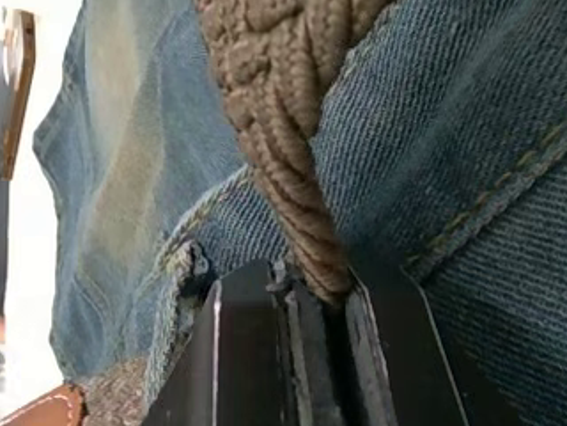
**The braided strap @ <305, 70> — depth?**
73 millimetres.

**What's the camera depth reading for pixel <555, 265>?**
The camera is 87 millimetres from pixel <555, 265>.

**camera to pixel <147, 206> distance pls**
It's about 247 millimetres away.

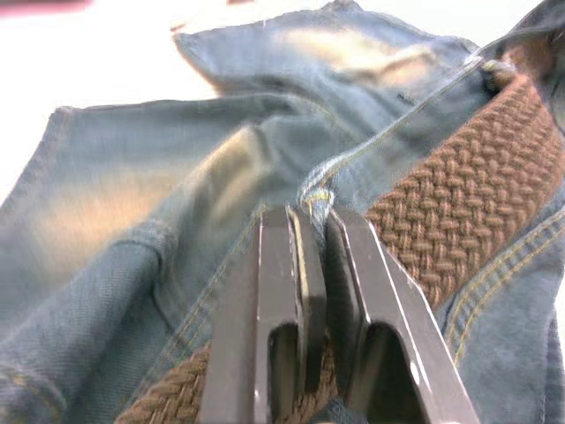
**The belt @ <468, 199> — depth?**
99 millimetres.

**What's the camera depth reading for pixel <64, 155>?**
The camera is 240 millimetres from pixel <64, 155>.

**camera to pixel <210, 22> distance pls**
It's about 390 millimetres away.

